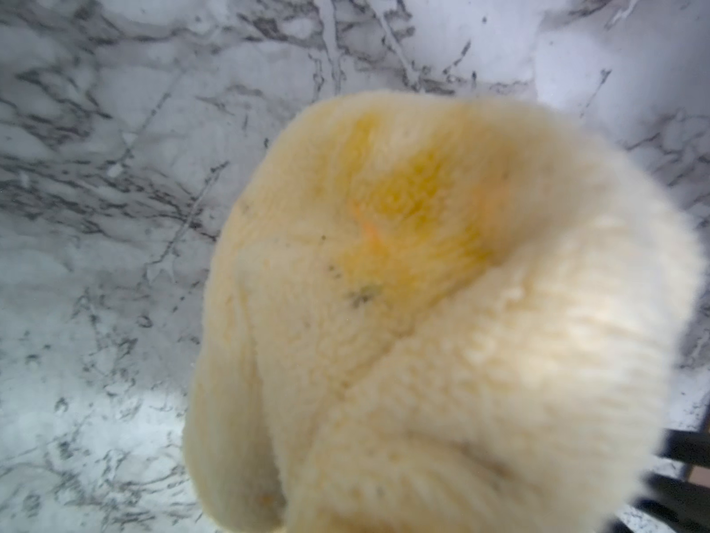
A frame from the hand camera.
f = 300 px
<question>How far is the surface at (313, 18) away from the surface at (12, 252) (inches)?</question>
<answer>About 4.3 in.</answer>
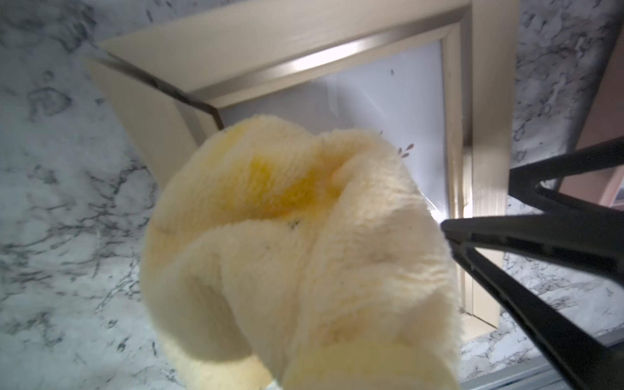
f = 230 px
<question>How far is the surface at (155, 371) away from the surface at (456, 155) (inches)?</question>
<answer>About 8.3 in.</answer>
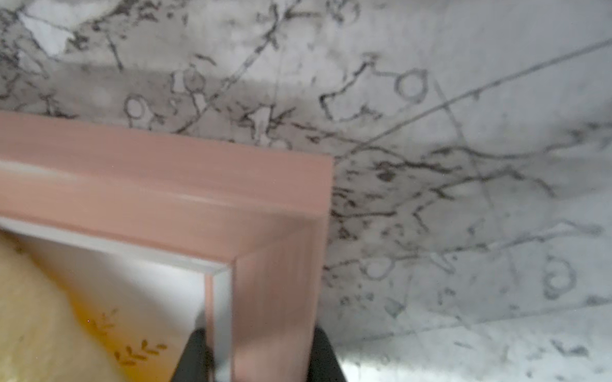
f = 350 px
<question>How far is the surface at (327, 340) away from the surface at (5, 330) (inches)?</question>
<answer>About 2.9 in.</answer>
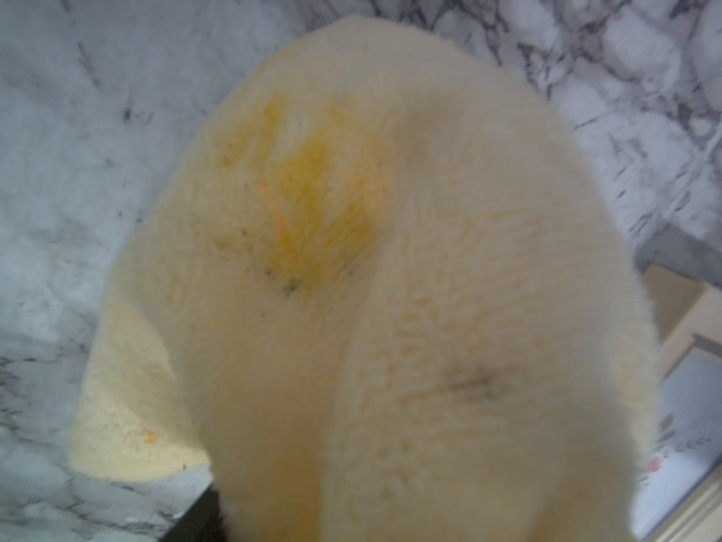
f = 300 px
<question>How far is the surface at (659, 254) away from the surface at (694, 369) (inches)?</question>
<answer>About 2.3 in.</answer>
